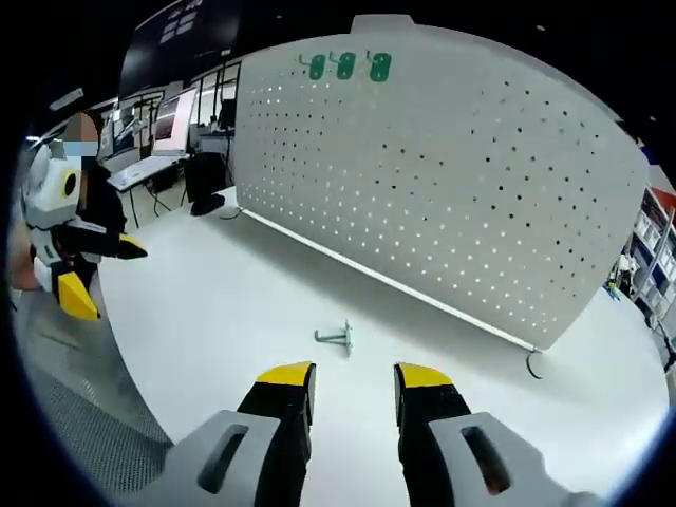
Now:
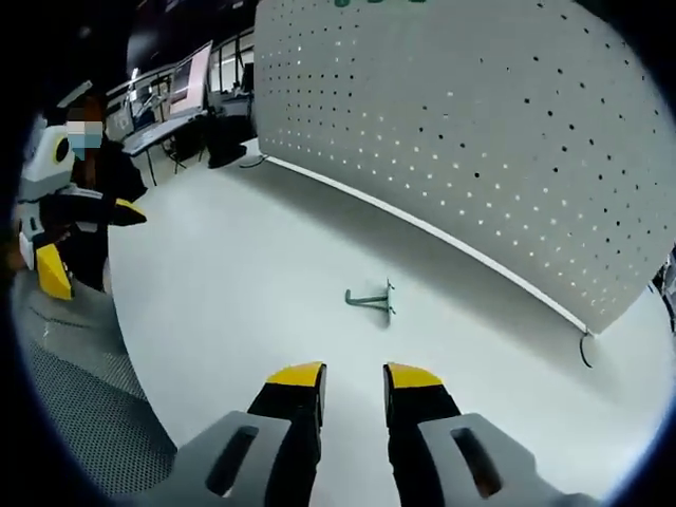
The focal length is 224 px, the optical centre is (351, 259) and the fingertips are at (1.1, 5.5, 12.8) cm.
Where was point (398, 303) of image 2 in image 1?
[355, 339]
